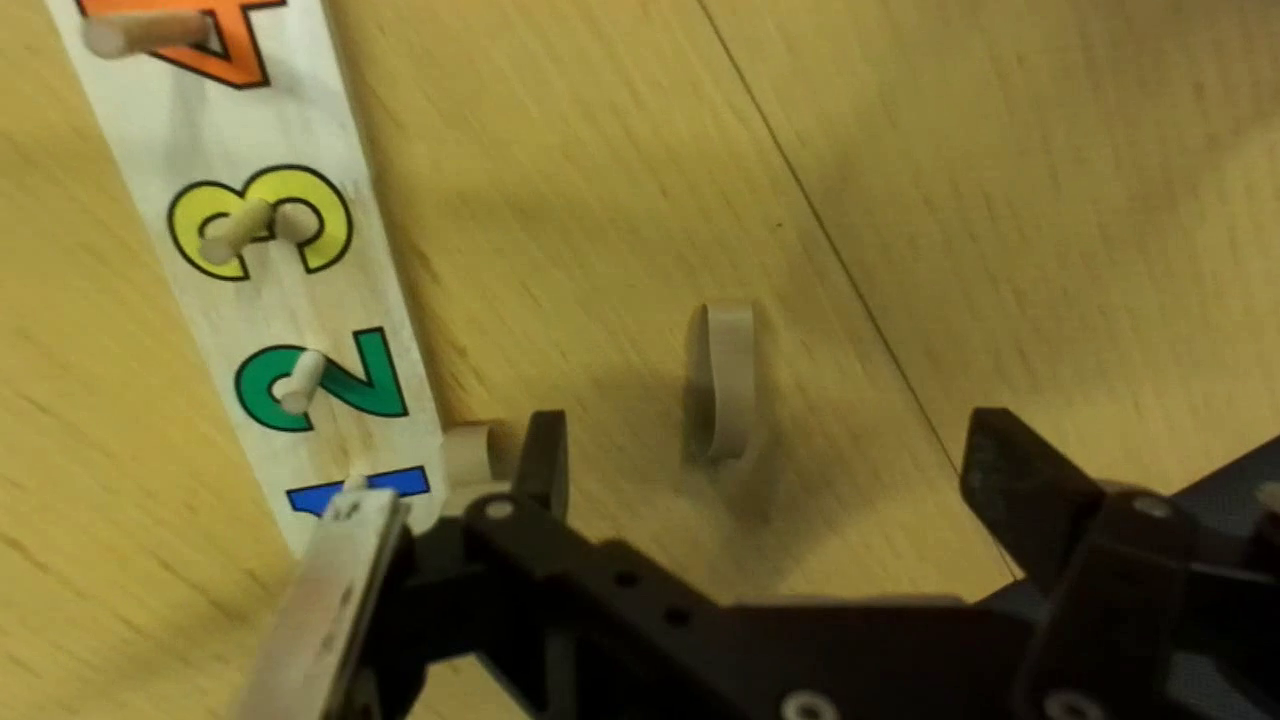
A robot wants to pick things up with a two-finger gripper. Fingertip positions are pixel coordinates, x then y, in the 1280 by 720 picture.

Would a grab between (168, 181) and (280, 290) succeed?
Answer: Yes

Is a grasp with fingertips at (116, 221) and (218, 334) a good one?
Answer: No

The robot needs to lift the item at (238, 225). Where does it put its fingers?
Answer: [[186, 178], [290, 274]]

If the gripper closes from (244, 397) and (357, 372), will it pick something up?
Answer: No

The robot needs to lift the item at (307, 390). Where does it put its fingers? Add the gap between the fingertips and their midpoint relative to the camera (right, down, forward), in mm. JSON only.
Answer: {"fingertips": [[243, 360], [355, 408]], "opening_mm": 30, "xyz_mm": [-89, 7, 194]}

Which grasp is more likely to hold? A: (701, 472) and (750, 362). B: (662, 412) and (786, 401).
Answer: B

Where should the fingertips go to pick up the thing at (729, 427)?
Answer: [[670, 381], [780, 371]]

